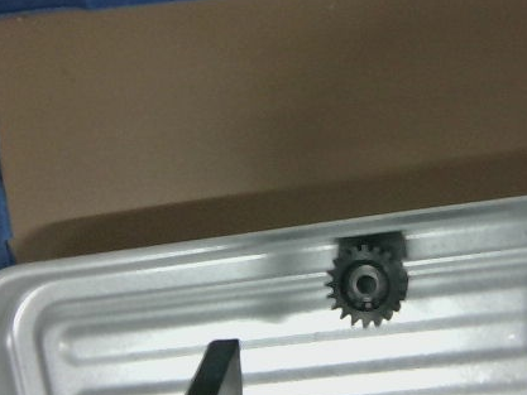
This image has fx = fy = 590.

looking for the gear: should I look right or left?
right
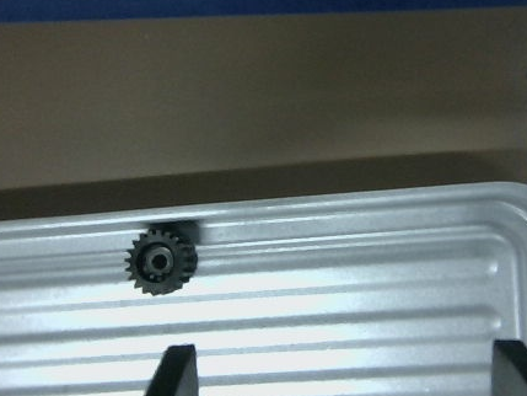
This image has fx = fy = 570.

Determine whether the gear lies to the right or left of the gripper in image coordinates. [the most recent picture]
left
